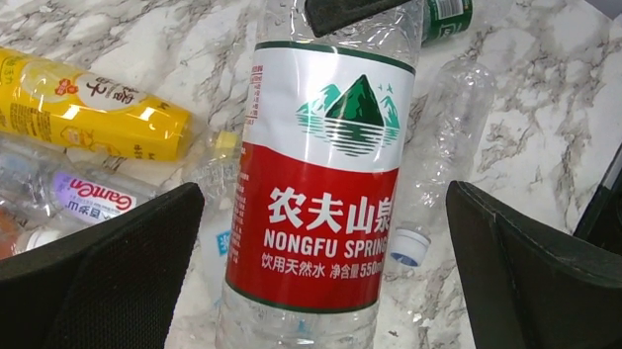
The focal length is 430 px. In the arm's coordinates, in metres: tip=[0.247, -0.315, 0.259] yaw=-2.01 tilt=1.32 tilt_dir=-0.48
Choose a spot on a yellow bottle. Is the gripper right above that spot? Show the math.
Yellow bottle: pixel (18, 93)
Going straight down, the gripper lands at: (323, 191)
Gap right in the picture ≈ -0.214 m
Gap up in the picture ≈ 0.126 m
Picture right, in the arm's axes = (cos(yaw), sin(yaw)) = (cos(-2.01), sin(-2.01)) = (-0.425, -0.905)
Picture up, in the arm's axes = (-sin(yaw), cos(yaw)) = (0.905, -0.425)
Move = gap right × picture right + gap up × picture up = -0.214 × (-0.425, -0.905) + 0.126 × (0.905, -0.425) = (0.205, 0.140) m
New position = tip + move = (0.247, -0.315) + (0.205, 0.140) = (0.452, -0.175) m
Length of the move = √(0.205² + 0.140²) = 0.248 m
Lined up (within 0.02 m)? 0.248 ≥ 0.02, so no
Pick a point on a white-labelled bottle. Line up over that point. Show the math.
White-labelled bottle: pixel (15, 176)
Going straight down, the gripper lands at: (323, 191)
Gap right in the picture ≈ -0.207 m
Gap up in the picture ≈ 0.065 m
Picture right, in the arm's axes = (cos(yaw), sin(yaw)) = (cos(-2.01), sin(-2.01)) = (-0.425, -0.905)
Picture up, in the arm's axes = (-sin(yaw), cos(yaw)) = (0.905, -0.425)
Move = gap right × picture right + gap up × picture up = -0.207 × (-0.425, -0.905) + 0.065 × (0.905, -0.425) = (0.147, 0.160) m
New position = tip + move = (0.247, -0.315) + (0.147, 0.160) = (0.394, -0.155) m
Length of the move = √(0.147² + 0.160²) = 0.217 m
Lined up to begin with (within 0.02 m)? 0.217 ≥ 0.02, so no
